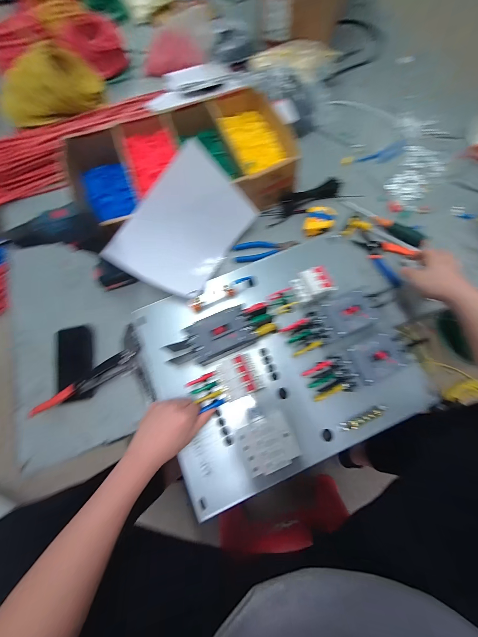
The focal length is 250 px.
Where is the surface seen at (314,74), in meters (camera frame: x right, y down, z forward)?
(0.251, -0.813, 0.826)

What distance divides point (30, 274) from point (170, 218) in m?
0.380

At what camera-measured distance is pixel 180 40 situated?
2.791ft

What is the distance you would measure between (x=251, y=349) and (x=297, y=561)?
1.571ft

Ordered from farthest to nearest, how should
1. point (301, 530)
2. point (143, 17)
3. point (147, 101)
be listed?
1. point (143, 17)
2. point (147, 101)
3. point (301, 530)

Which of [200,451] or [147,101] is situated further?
[147,101]

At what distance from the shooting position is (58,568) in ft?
0.977

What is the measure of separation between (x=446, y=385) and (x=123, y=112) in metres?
1.417

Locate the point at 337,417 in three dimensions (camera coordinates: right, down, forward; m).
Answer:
(0.189, 0.191, 0.478)

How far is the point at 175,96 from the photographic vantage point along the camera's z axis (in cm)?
79.4

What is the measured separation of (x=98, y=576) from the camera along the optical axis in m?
0.321

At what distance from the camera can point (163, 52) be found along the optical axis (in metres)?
0.864

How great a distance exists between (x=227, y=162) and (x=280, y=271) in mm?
340

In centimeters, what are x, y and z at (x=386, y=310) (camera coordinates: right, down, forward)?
(32.4, -1.7, 54.4)

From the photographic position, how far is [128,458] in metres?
0.379

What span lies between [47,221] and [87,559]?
49.4 cm

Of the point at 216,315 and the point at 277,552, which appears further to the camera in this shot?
the point at 277,552

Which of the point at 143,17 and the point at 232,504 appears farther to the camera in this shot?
the point at 143,17

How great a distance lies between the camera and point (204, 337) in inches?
18.44

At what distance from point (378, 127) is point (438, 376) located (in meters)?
0.869

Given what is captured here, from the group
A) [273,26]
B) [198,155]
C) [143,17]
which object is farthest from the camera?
[143,17]

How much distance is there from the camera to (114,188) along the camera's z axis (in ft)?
2.145

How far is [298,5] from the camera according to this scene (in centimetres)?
78.8
